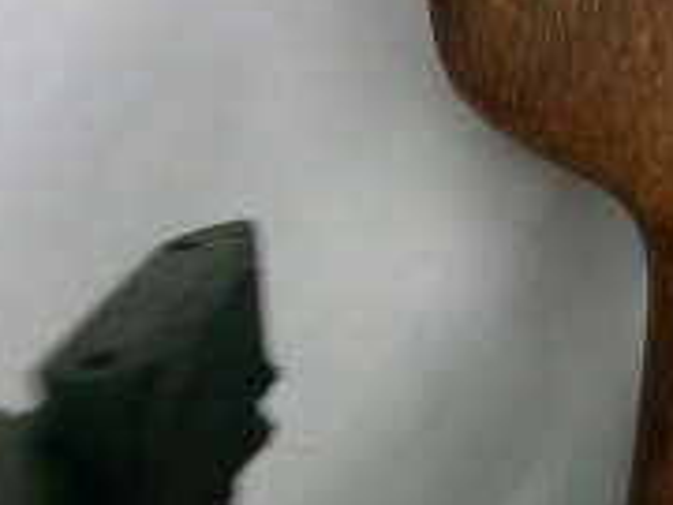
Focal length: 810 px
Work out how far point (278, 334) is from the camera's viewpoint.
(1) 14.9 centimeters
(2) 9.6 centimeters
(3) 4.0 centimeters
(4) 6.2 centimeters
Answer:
1
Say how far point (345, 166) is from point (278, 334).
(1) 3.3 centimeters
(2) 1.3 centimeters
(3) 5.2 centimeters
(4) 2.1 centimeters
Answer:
1
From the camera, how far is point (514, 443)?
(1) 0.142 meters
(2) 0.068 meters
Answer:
1
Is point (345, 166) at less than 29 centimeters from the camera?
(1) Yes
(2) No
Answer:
1
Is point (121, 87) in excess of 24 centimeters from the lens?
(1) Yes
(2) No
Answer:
2
